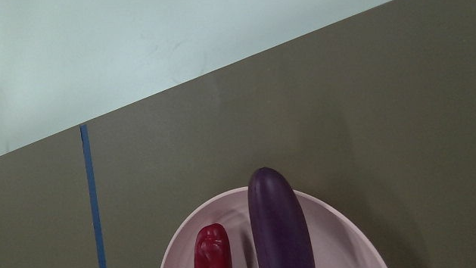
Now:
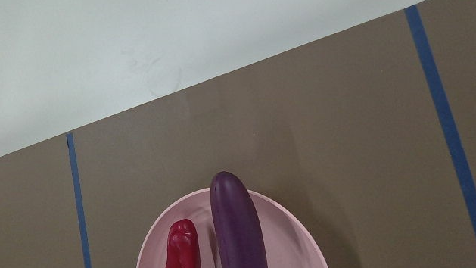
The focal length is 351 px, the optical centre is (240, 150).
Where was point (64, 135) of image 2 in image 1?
[78, 127]
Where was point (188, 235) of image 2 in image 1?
[219, 242]
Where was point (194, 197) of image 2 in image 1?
[227, 198]
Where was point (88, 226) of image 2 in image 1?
[104, 229]
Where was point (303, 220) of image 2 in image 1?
[359, 227]
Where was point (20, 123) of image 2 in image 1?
[33, 115]
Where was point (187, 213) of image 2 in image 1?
[217, 217]
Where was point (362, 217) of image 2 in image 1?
[437, 225]
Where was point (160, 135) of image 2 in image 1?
[184, 125]
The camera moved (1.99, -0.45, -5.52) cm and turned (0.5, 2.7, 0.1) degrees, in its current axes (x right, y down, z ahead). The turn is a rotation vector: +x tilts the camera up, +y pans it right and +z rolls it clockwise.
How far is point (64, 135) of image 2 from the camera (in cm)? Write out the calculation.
Same point in image 1: (78, 127)
Lens distortion: small
Corrected for the turn = (78, 127) rotated by (-0.5, -2.7, -0.1) degrees = (58, 130)
Disparity in x = 58 − 64 = -6 px, too small to triangulate
Depth by eye ≈ 44.7 cm
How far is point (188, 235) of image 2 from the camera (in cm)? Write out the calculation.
Same point in image 1: (219, 242)
Lens distortion: small
Corrected for the turn = (219, 242) rotated by (-0.5, -2.7, -0.1) degrees = (202, 246)
Disparity in x = 202 − 188 = 14 px
Pixels from centre = 202 − 240 = -38 px
Depth = (focal length × move right − pixels from centre × move ahead) / disparity = (351 × 1.99 − (-38) × (-5.52)) / 14 = (698.49 − 209.76) / 14 = 488.73 / 14 = 34.9 cm
